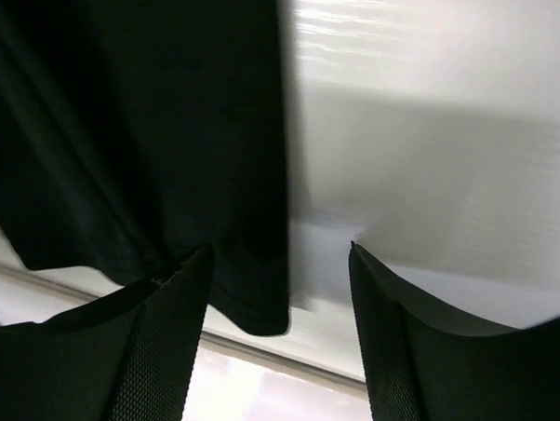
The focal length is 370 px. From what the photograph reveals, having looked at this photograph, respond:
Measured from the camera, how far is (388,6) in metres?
0.093

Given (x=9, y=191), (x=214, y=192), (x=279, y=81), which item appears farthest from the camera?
(x=9, y=191)

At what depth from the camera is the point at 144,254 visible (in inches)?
6.95

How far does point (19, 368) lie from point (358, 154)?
0.102 metres

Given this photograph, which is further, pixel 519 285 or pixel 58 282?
pixel 58 282

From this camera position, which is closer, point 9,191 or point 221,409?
point 9,191

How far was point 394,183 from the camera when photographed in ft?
0.400

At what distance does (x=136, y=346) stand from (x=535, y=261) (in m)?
0.124

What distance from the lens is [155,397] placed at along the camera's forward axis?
90 mm

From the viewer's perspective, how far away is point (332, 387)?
0.202m

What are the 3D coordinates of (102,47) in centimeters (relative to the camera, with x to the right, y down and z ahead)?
(-6.3, -5.8, 13.1)

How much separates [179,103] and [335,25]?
0.203 ft

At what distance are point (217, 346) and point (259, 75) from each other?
0.168 meters

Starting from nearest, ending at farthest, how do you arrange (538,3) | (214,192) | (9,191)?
(538,3) < (214,192) < (9,191)

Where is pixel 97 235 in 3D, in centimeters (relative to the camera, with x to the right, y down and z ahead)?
(-8.6, 1.2, 17.4)

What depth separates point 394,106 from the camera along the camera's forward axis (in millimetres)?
108

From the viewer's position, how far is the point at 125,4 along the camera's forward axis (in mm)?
118

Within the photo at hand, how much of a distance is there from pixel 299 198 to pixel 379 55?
0.194ft

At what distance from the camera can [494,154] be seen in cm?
10.5

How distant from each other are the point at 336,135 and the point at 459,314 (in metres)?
0.066

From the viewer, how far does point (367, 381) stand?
0.359ft

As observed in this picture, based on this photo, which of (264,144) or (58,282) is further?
(58,282)

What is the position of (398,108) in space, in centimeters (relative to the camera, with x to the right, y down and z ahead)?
(3.6, -3.1, 10.8)
